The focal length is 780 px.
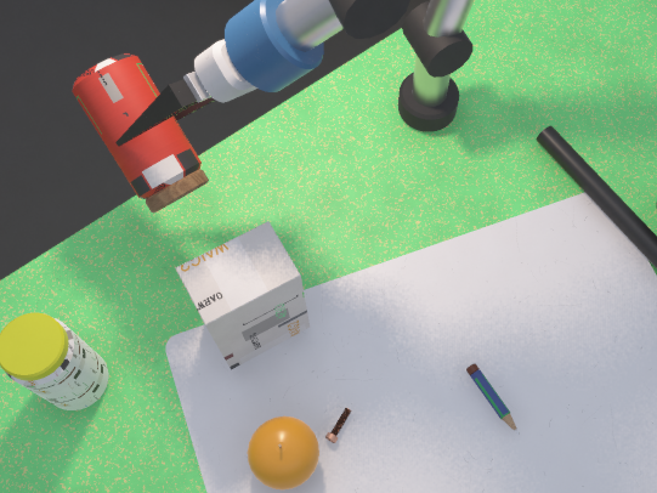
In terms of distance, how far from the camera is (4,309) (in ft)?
2.891

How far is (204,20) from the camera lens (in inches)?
78.83

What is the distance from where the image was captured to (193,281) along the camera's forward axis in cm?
71.9

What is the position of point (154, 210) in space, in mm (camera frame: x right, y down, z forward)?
(-165, -34, 761)

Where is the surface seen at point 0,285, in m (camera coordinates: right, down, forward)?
(-0.363, 0.044, 0.892)

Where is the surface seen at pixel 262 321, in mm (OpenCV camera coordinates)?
(-63, 73, 767)

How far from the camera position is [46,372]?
71.5 cm

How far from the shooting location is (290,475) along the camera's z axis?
744 millimetres

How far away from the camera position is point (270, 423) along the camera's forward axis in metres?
0.766

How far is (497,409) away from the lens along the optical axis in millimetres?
805

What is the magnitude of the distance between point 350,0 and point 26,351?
0.424 meters

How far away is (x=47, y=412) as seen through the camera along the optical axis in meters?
0.833

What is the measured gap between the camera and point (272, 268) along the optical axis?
721 millimetres
